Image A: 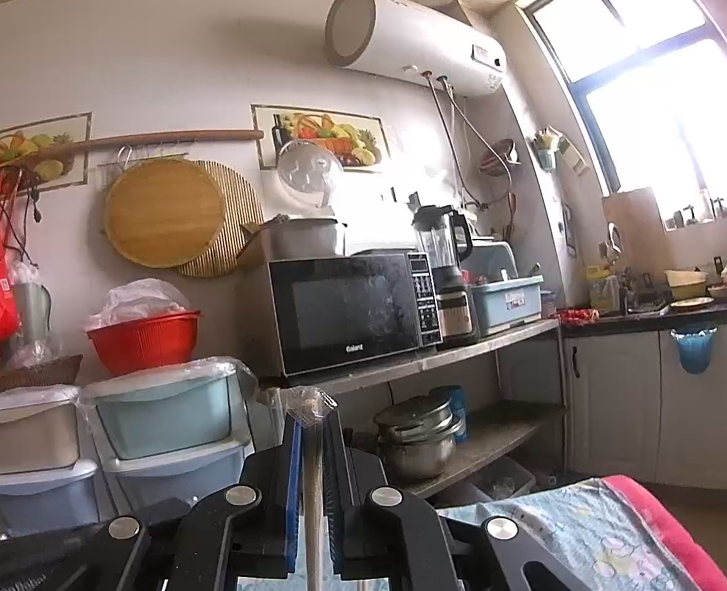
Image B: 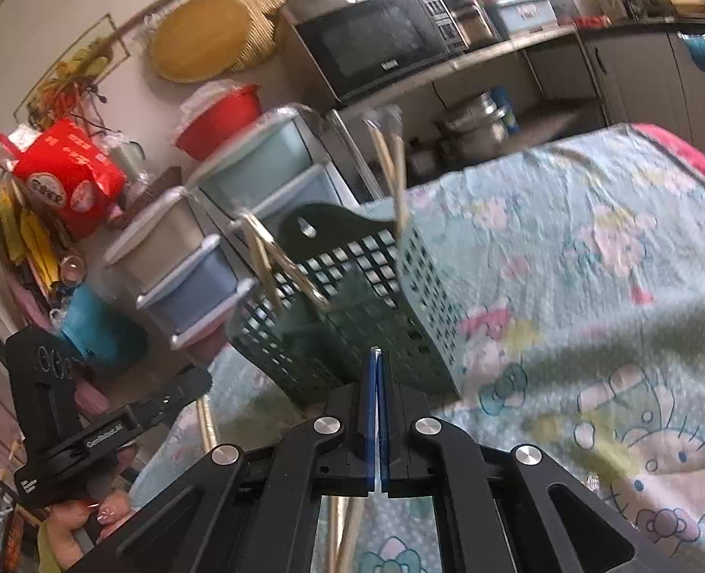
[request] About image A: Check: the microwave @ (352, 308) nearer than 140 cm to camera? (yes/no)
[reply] yes
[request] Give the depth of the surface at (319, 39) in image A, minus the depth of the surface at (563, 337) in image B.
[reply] 128.2 cm
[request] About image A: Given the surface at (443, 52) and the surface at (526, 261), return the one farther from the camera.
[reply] the surface at (526, 261)
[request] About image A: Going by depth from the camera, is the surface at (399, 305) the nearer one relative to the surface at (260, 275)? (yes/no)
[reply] no
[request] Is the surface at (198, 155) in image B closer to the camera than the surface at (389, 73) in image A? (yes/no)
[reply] yes
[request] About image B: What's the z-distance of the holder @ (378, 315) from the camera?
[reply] 20.0 cm
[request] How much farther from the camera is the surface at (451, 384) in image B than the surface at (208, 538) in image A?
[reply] 17.0 cm
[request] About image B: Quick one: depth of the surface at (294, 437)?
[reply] 7.5 cm
